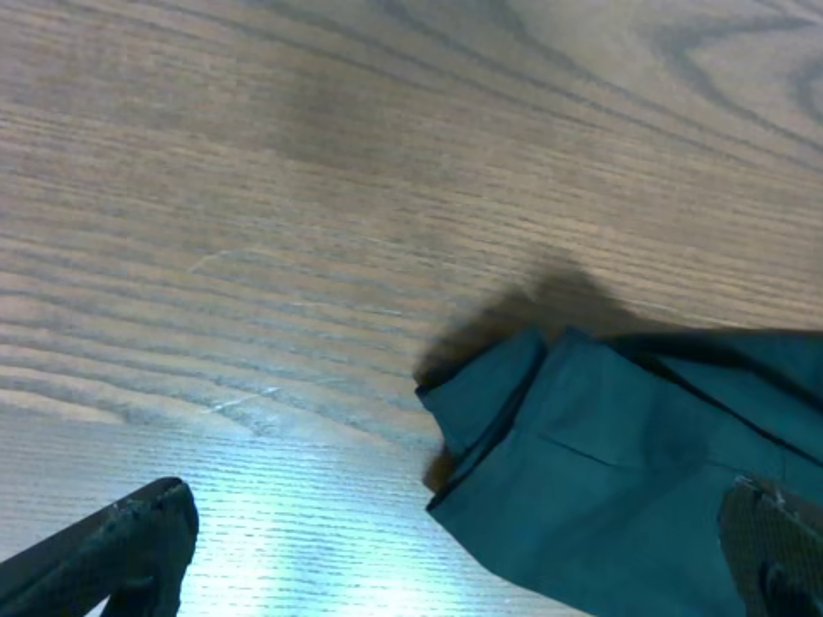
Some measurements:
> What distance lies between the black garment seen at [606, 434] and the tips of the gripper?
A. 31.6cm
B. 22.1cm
B. 22.1cm
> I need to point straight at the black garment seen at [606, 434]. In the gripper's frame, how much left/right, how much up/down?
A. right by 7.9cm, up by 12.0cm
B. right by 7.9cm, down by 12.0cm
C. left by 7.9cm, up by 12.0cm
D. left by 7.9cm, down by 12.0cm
B. right by 7.9cm, down by 12.0cm
